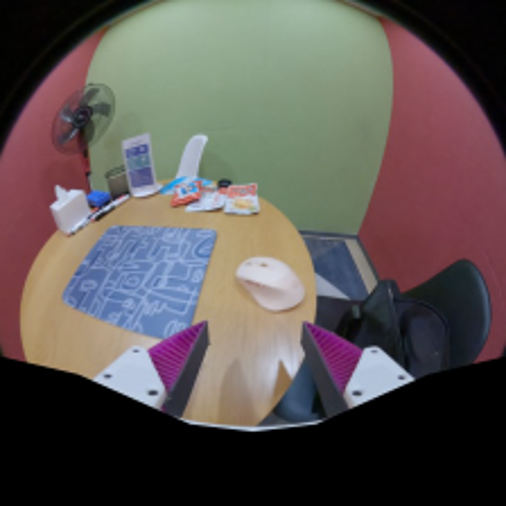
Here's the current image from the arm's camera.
Q1. Tell me the width of the mouse at pixel 272,283 in the real world.
A1. 9.8 cm

Q2. What depth does the camera see the mouse at pixel 272,283 at?
A2. 27.5 cm

